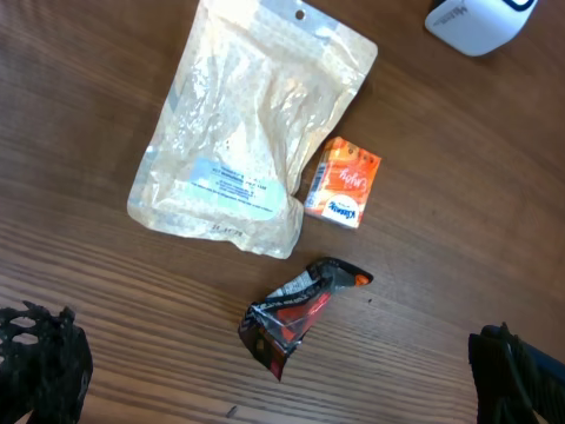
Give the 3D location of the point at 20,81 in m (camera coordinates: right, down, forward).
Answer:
(-0.193, -0.096, 0.281)

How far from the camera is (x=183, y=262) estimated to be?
0.330 meters

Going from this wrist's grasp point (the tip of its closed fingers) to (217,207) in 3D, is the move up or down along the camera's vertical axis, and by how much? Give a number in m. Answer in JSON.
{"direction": "up", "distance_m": 0.037}

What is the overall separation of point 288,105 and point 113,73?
144 millimetres

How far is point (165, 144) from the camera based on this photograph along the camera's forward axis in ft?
1.005

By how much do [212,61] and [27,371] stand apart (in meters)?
0.285

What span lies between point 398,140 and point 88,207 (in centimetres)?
30.6

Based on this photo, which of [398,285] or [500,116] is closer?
[398,285]

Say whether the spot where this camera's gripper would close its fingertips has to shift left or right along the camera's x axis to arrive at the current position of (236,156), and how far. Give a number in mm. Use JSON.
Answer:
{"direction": "left", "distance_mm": 38}

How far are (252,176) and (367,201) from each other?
0.462ft

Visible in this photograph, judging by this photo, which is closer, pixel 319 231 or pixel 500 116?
pixel 319 231

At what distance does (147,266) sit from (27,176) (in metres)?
0.112

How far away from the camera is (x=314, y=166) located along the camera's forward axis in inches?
14.64

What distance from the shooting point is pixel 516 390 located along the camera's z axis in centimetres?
7.8

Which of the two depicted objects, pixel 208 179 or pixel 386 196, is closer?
pixel 208 179

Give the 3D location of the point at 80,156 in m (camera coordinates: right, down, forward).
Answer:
(-0.158, -0.044, 0.298)

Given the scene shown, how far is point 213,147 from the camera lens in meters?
0.312

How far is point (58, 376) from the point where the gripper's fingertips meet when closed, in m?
0.050

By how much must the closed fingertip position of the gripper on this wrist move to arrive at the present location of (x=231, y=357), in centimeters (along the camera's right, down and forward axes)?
(-4.7, 10.0, 25.5)

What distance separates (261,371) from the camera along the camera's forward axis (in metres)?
0.362

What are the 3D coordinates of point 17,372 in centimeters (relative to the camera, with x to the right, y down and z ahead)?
(-5.0, 3.0, 7.1)

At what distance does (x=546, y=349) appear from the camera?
51.7 centimetres

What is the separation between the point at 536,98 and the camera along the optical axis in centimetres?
48.6

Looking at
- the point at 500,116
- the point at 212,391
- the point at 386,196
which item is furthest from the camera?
the point at 500,116

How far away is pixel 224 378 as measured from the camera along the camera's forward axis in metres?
0.349

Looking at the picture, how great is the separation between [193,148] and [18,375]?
0.831ft

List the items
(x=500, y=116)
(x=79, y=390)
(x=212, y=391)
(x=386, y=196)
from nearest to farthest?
(x=79, y=390) < (x=212, y=391) < (x=386, y=196) < (x=500, y=116)
